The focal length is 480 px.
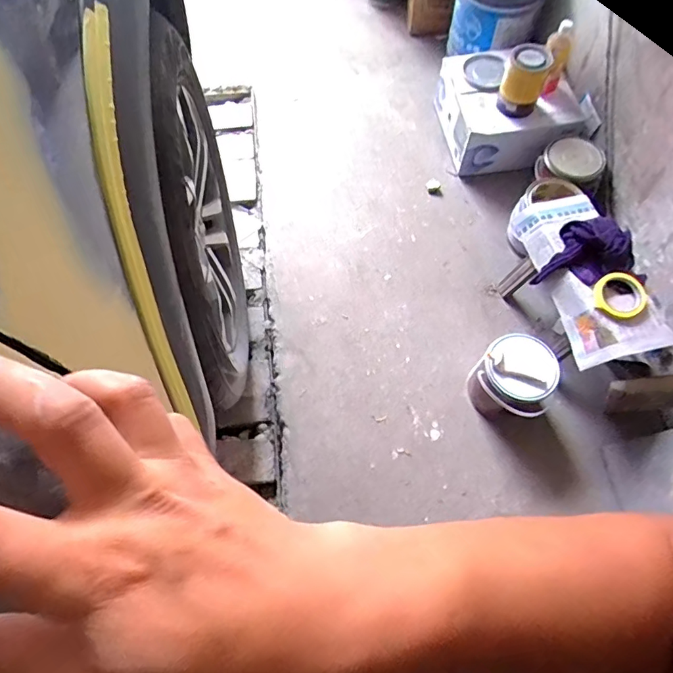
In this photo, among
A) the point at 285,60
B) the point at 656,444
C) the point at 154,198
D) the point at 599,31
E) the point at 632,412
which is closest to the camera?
the point at 154,198

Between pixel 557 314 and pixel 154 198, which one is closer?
pixel 154 198

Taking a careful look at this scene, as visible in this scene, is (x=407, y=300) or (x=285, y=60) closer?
(x=407, y=300)

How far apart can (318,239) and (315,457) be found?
0.607 metres

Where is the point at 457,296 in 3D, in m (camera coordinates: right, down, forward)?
(0.321, -0.107, 1.264)

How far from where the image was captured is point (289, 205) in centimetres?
142.2

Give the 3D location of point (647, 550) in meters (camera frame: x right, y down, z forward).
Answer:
(0.151, 0.104, 0.232)

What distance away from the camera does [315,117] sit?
1.576 meters

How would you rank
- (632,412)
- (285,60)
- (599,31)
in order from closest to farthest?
(632,412) → (599,31) → (285,60)

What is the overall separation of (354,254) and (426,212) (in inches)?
9.70

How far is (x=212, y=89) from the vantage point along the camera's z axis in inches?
66.15

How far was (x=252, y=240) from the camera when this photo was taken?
4.538 feet

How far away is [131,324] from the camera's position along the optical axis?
0.401m

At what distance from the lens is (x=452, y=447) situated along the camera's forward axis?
1096 millimetres

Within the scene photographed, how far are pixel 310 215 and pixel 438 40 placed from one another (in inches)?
32.48

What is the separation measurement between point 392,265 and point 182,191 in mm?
742

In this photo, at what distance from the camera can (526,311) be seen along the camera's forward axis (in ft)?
4.098

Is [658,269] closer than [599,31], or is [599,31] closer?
[658,269]

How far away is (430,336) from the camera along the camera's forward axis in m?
1.222

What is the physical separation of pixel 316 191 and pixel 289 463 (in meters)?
0.815

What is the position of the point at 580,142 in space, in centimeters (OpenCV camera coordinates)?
(63.3, -50.2, 123.7)

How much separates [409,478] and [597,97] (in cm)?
109.1

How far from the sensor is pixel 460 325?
1.234m
